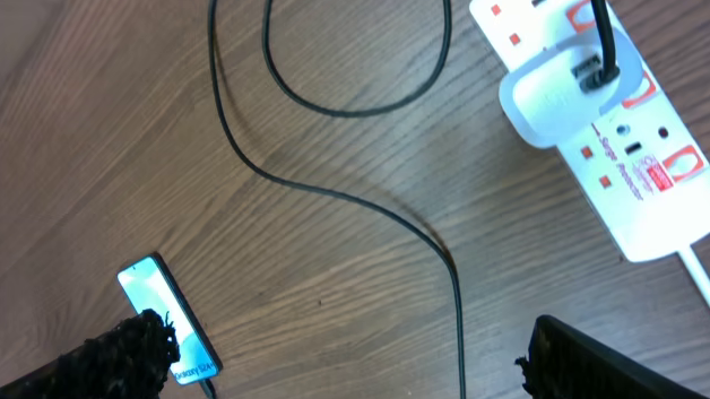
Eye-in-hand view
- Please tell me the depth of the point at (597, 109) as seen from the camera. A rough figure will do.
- It's about 20cm away.
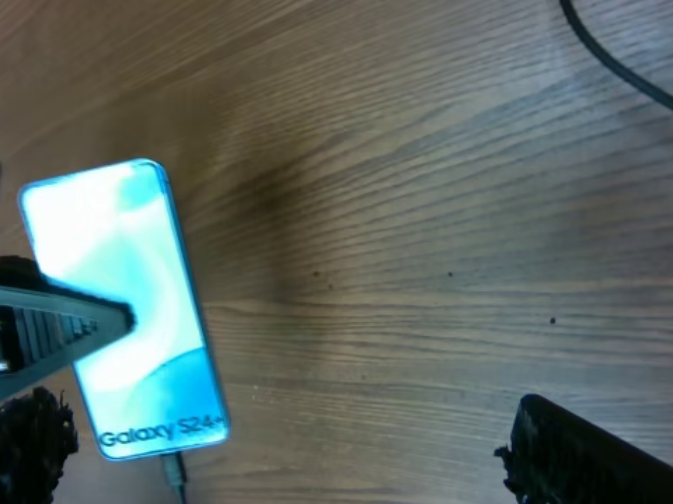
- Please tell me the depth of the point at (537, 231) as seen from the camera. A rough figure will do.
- It's about 29cm away.
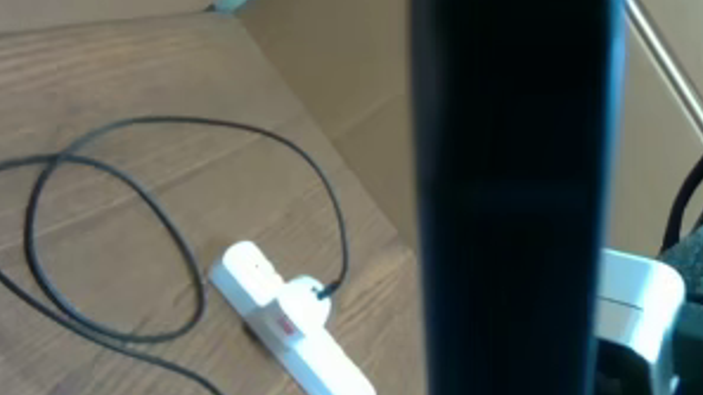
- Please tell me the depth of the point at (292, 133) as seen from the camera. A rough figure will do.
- It's about 103cm away.
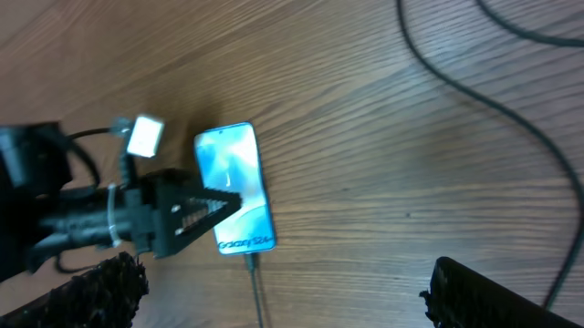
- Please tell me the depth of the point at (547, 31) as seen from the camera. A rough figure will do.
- It's about 23cm away.
